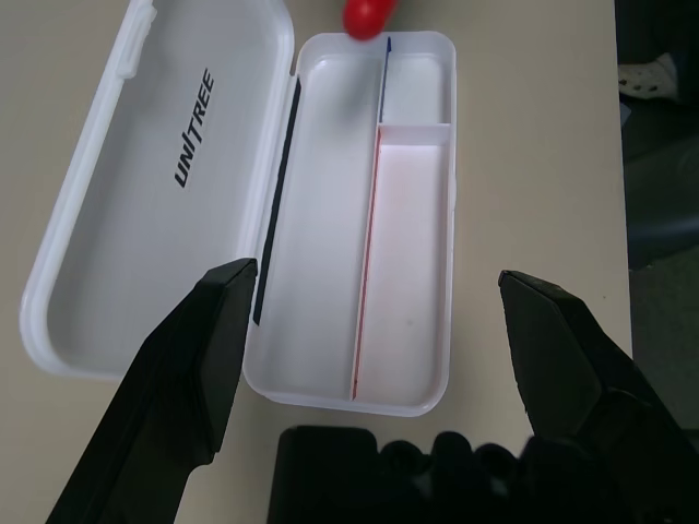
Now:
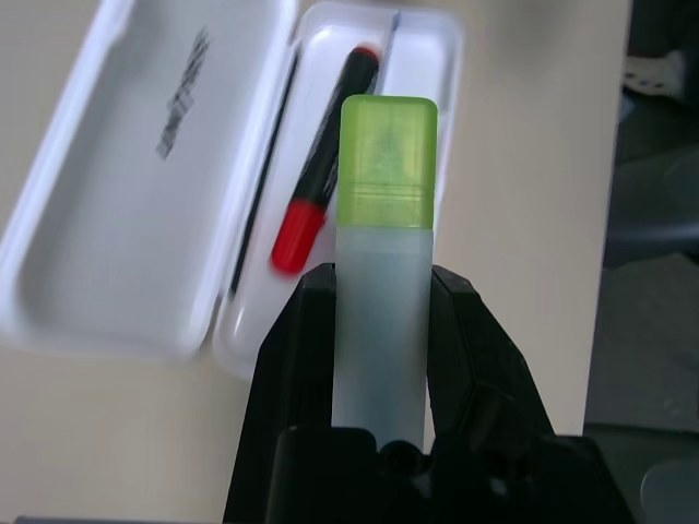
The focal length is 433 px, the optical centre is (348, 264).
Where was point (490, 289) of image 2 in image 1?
hidden
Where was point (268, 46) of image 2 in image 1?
[270, 79]
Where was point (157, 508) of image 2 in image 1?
out of view
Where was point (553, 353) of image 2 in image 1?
hidden
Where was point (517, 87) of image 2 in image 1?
[514, 91]
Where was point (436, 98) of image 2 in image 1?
[437, 111]
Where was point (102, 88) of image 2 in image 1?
[120, 122]
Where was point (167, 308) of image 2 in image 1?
hidden
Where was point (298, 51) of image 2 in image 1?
[299, 82]
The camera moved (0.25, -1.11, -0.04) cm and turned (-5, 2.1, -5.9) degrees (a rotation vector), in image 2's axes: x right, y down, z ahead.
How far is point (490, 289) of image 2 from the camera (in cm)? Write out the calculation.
Match in image 1: hidden, so can't triangulate
Depth by eye ≈ 19.7 cm
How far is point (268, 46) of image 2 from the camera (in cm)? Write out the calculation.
Match in image 1: (270, 79)
Lens distortion: small
Without the rotation = (270, 79) rotated by (5, -2.1, 5.9) degrees = (272, 23)
Parallax in y = 23 − 46 = -23 px
Pixels from centre = 23 − 264 = -241 px
Depth = (focal length × move down − pixels from centre × move ahead) / parallax = (433 × (-1.11) − (-241) × (-0.04)) / (-23) = (-480.63 − 9.64) / (-23) = -490.27 / (-23) = 21.3 cm
